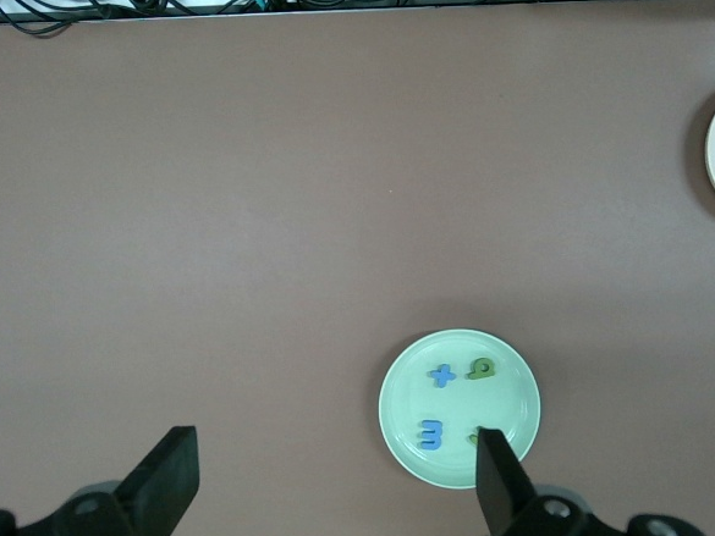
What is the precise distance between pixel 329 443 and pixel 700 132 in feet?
2.08

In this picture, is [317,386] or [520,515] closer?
[520,515]

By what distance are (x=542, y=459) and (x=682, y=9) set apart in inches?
24.30

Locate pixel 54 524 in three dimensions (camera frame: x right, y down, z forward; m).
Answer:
(-0.064, 0.054, 0.100)

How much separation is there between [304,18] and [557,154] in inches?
14.83

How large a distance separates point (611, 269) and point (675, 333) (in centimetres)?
11.8

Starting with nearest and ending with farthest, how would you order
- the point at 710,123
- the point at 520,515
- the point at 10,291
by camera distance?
the point at 520,515
the point at 710,123
the point at 10,291

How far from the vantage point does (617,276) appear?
0.61 meters

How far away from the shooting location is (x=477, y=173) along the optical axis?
615 mm

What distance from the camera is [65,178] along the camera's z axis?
63.1 centimetres

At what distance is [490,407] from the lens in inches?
23.66

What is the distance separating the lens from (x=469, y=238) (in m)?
0.61

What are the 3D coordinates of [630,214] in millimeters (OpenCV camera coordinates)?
(355, -70, 608)

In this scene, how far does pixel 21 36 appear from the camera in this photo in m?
0.64

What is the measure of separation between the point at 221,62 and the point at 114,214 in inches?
9.64

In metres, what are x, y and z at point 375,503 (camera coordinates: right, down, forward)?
(0.024, 0.308, 0.610)

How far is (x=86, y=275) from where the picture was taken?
0.63 meters

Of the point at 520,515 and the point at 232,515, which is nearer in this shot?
the point at 520,515

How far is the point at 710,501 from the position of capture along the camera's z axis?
59.7 cm

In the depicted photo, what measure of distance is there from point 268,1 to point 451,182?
0.34 meters

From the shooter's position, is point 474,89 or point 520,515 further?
point 474,89

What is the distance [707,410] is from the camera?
1.965 ft

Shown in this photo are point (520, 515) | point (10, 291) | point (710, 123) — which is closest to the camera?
point (520, 515)
